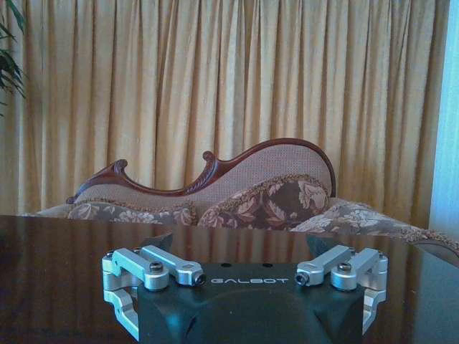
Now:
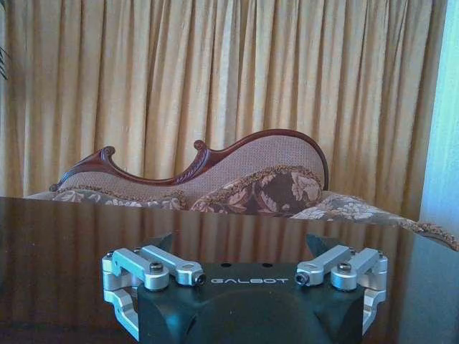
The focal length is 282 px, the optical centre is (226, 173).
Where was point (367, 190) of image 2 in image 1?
[375, 197]
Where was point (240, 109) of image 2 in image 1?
[247, 118]
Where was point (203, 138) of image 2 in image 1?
[211, 149]
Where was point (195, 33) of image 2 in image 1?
[201, 47]
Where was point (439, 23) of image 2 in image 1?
[443, 27]
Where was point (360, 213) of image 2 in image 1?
[366, 221]
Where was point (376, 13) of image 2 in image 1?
[378, 21]
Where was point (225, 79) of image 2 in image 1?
[232, 90]
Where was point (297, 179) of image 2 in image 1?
[304, 187]
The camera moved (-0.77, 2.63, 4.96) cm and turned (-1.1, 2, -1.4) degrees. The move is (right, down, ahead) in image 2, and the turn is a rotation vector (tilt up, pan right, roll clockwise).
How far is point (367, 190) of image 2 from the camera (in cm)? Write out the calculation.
Same point in image 1: (375, 197)
Lens distortion: small
With the camera's turn undone = (375, 197) rotated by (1.1, -2, 1.4) degrees = (362, 195)
Shift in x = 362 − 367 = -5 px, too small to triangulate
Depth ≈ 224.6 cm
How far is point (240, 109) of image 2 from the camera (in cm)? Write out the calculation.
Same point in image 1: (247, 118)
Lens distortion: small
With the camera's turn undone = (247, 118) rotated by (1.1, -2, 1.4) degrees = (239, 113)
Shift in y = 113 − 109 = 4 px, too small to triangulate
Depth ≈ 224.3 cm
